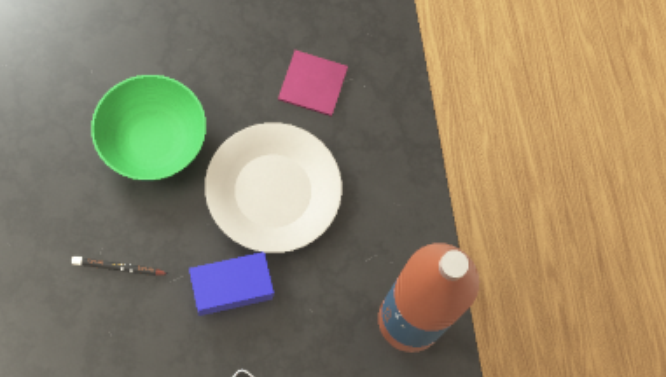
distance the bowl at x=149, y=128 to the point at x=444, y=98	1.1 meters
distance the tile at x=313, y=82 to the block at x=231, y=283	0.3 meters
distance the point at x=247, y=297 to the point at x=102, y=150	0.3 meters
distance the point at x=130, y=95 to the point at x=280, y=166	0.2 meters
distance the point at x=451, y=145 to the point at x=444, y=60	0.2 meters
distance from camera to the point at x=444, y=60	2.5 meters
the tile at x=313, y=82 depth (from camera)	1.5 meters
